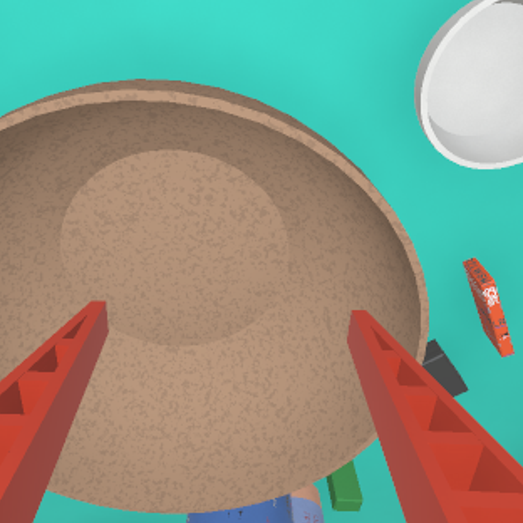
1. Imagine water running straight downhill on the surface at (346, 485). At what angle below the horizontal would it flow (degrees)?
90°.
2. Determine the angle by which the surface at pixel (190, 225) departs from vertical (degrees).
90°.
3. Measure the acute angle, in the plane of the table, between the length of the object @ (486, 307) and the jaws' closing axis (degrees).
61°.
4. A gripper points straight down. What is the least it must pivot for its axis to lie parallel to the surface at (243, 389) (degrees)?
40°.
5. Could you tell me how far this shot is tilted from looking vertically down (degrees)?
32°.
